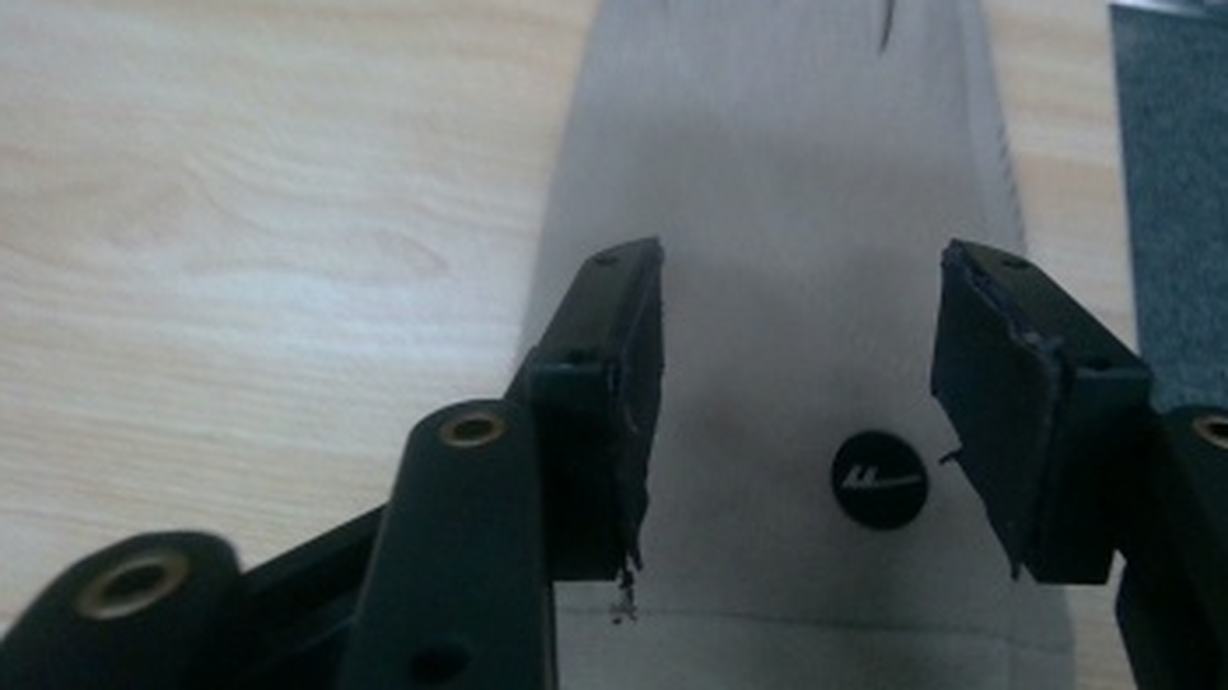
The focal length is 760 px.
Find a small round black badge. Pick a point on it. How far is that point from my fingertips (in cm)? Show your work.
Where the fingertips would meet: at (785, 327), depth ≈ 11.2 cm
Small round black badge: at (879, 478), depth ≈ 12.6 cm
Ahead = object depth - fingertip depth = 12.6 - 11.2 = 1.4 cm
Right of the fingertips ≈ 1.7 cm
Down from the fingertips ≈ 2.6 cm
Total distance = √(ahead² + right² + down²) = √(1.4² + 1.7² + 2.6²) = 3.4 cm
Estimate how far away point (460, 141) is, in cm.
15.3
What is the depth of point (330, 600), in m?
0.066
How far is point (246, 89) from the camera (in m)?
0.157
